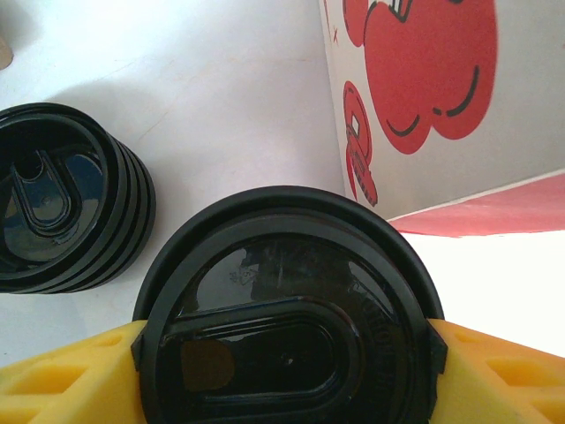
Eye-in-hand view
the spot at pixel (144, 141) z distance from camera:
215 mm.
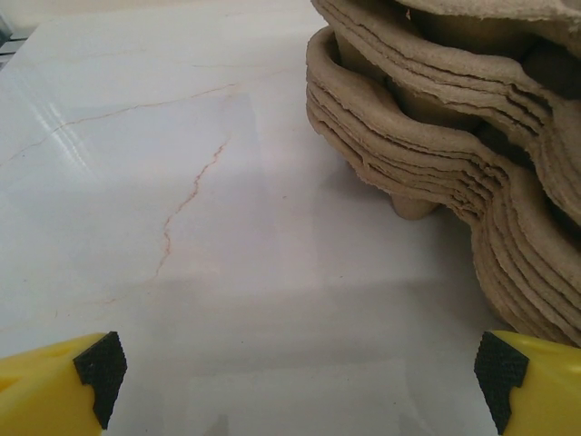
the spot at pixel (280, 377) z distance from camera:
142 mm.
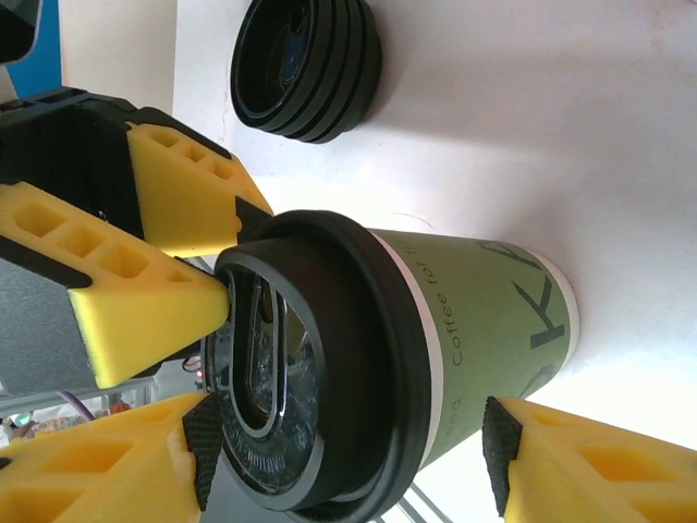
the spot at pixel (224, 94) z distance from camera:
442 mm.
